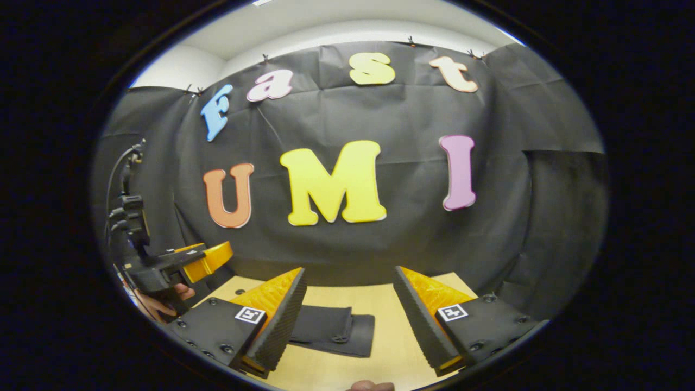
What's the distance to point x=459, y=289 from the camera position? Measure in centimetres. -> 46.5 cm
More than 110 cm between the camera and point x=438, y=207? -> no
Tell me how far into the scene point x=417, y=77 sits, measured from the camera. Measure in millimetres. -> 494 mm
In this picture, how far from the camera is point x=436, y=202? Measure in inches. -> 20.6 in
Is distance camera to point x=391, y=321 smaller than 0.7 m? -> yes
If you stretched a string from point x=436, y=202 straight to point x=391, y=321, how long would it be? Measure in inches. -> 18.0 in
